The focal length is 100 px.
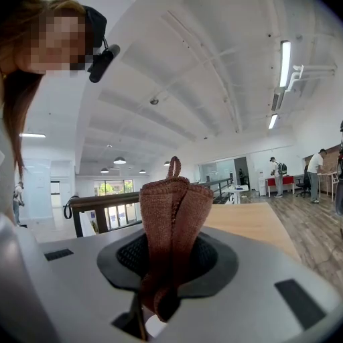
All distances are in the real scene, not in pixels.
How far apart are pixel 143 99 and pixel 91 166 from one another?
6.99 m

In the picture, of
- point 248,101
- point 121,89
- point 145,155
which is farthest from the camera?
point 145,155

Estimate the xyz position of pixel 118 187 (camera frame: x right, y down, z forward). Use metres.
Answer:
(-4.797, 1.413, 8.393)

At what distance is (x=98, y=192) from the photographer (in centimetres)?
724.5

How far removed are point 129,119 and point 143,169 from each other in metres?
5.96

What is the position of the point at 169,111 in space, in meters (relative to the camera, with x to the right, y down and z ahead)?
(-0.088, -2.490, 3.847)

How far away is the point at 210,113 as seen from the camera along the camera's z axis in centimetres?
391.6

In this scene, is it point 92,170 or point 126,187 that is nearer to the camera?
point 92,170

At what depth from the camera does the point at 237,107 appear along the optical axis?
128.07 inches

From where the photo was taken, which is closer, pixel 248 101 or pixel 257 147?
pixel 248 101

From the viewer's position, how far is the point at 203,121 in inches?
179.46

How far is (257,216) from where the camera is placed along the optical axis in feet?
2.04

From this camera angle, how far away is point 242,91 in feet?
7.96

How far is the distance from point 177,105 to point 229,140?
14.355ft

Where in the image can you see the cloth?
(169, 228)

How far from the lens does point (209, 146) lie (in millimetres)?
6790

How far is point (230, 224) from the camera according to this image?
2.049 ft

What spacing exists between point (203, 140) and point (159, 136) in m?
3.22
